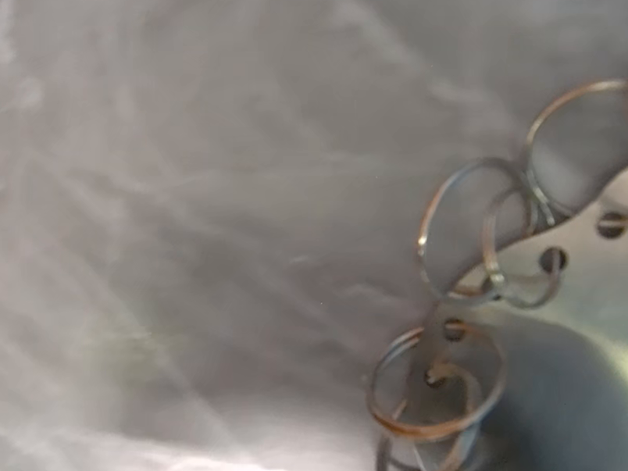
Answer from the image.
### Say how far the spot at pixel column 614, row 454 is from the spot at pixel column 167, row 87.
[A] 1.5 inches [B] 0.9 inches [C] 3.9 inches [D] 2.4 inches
[C] 3.9 inches

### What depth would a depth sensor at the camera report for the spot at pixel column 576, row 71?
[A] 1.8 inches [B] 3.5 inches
[B] 3.5 inches

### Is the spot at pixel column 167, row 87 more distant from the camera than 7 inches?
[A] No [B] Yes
[A] No

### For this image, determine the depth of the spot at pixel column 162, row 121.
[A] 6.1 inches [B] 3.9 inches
[B] 3.9 inches

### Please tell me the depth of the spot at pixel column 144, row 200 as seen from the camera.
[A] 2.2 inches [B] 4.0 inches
[B] 4.0 inches

